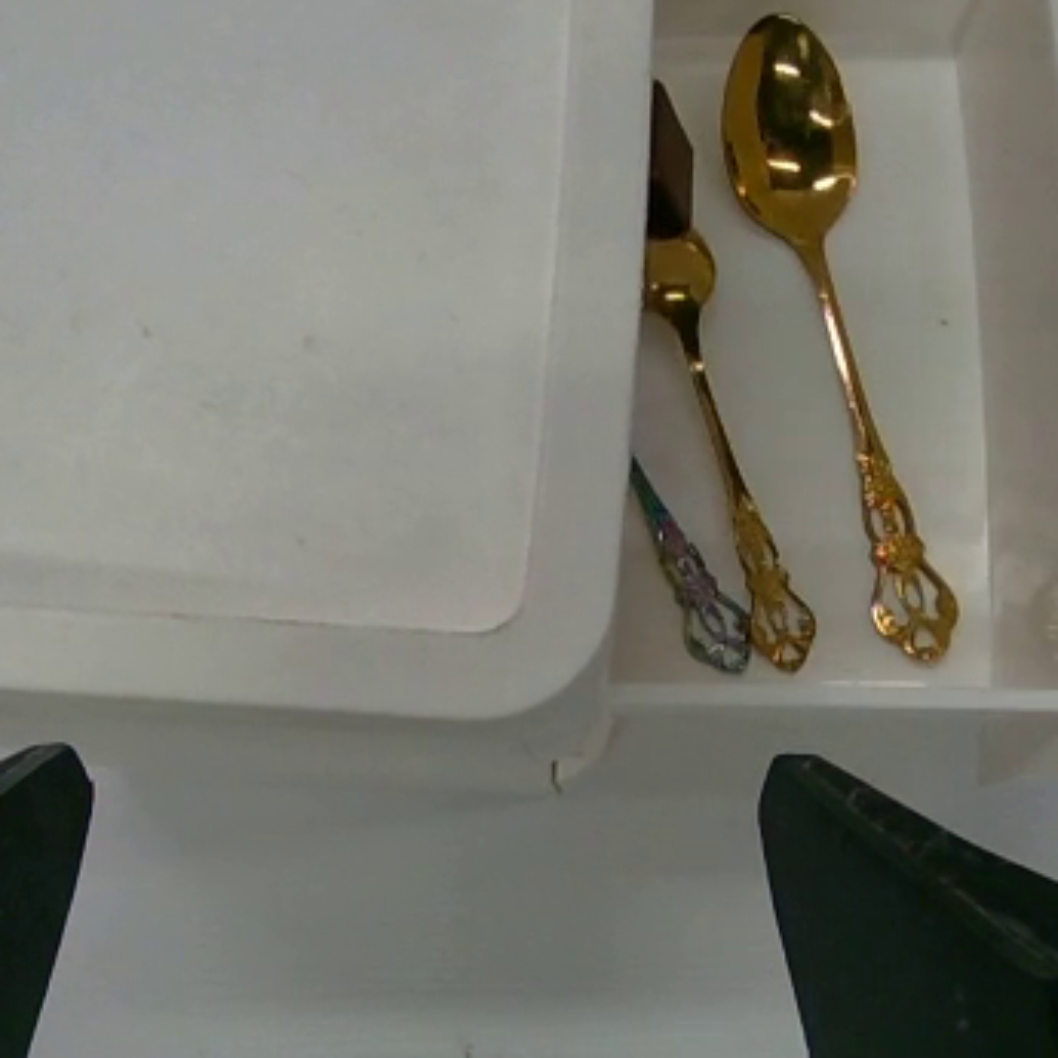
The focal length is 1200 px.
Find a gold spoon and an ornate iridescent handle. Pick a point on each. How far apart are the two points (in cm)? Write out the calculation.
Gold spoon: pixel (789, 115), depth ≈ 36.4 cm
Ornate iridescent handle: pixel (713, 617), depth ≈ 36.2 cm
Difference across the image ≈ 15.6 cm
Depth difference = 36.4 − 36.2 = 0.2 cm
Distance = √(difference across the image² + depth difference²) = √(15.6² + 0.2²) = 15.6 cm
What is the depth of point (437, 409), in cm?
21.5
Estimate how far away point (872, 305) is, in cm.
37.7
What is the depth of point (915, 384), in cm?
37.2
